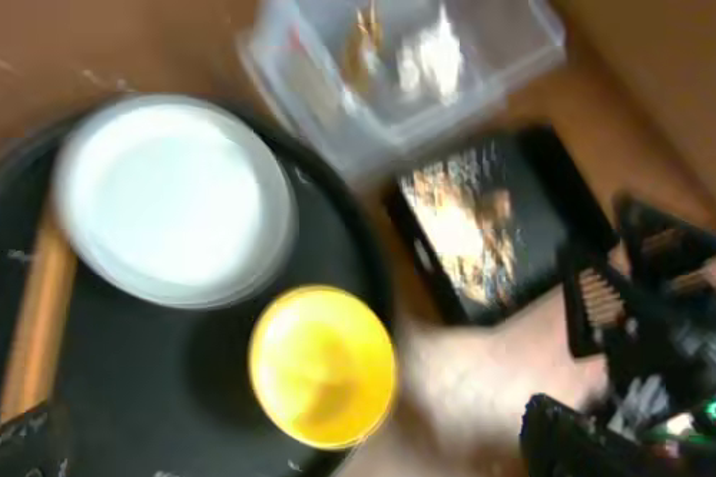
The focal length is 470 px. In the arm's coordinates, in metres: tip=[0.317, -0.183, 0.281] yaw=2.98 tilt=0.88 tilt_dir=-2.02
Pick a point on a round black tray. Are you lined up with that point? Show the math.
Round black tray: pixel (179, 451)
Where the gripper would land, going straight down: (171, 437)
Gap right in the image ≈ 0.007 m
Gap up in the image ≈ -0.010 m
Image right, in the arm's axes = (cos(yaw), sin(yaw)) = (cos(2.98), sin(2.98)) = (-0.987, 0.161)
Image up, in the arm's axes = (-sin(yaw), cos(yaw)) = (-0.161, -0.987)
Move = gap right × image right + gap up × image up = 0.007 × (-0.987, 0.161) + (-0.010) × (-0.161, -0.987) = (-0.005, 0.011) m
Goal = tip + move = (0.317, -0.183) + (-0.005, 0.011) = (0.312, -0.172) m
Length of the move = √((-0.005)² + 0.011²) = 0.012 m
Lined up (within 0.02 m)? 0.012 < 0.02, so yes
